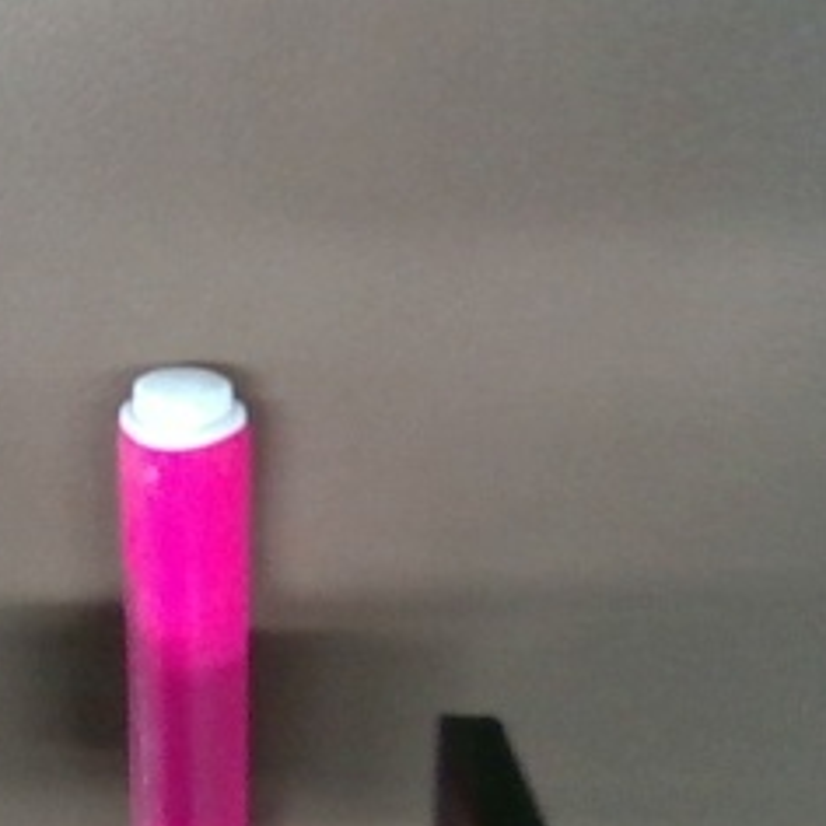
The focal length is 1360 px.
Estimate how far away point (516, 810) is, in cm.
13.0
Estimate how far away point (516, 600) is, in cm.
17.5
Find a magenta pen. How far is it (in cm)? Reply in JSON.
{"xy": [187, 736], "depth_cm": 17.2}
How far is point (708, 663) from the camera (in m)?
0.175
